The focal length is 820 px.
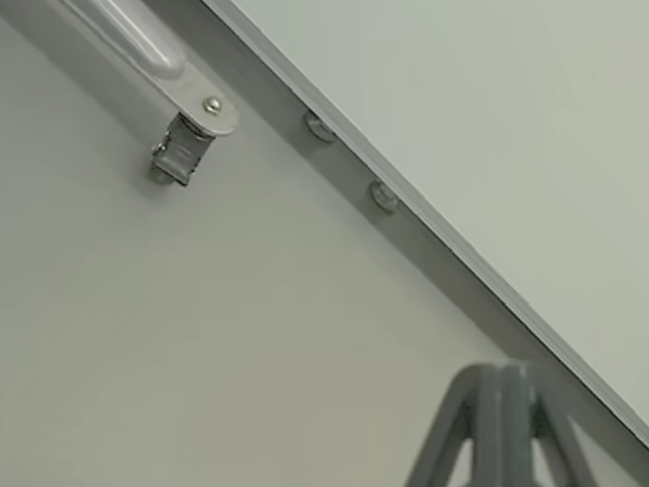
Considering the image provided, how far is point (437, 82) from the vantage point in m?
0.714

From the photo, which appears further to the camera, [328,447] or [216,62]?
[216,62]

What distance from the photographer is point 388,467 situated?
686 millimetres

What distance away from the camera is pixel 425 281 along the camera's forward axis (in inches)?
33.46

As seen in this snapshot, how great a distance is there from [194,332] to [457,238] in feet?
0.913

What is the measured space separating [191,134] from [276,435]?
245mm

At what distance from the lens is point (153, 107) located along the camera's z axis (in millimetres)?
750

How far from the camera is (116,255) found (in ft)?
2.121

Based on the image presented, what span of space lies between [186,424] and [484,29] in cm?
38.8

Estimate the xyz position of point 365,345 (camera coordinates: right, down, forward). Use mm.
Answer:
(39, 92, 746)

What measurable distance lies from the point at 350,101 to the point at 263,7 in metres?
0.105

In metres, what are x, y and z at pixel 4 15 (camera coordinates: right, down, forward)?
(-0.242, -0.174, 0.704)

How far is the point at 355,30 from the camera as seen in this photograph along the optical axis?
0.720m

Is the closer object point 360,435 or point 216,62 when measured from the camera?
point 360,435

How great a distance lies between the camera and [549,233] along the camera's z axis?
750 mm

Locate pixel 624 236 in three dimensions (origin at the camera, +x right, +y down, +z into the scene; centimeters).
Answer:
(27.5, -0.9, 72.1)

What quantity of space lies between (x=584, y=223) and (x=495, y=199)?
3.34 inches

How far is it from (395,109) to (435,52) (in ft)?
0.217

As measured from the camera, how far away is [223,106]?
2.251 feet

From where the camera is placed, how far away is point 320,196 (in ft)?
2.686
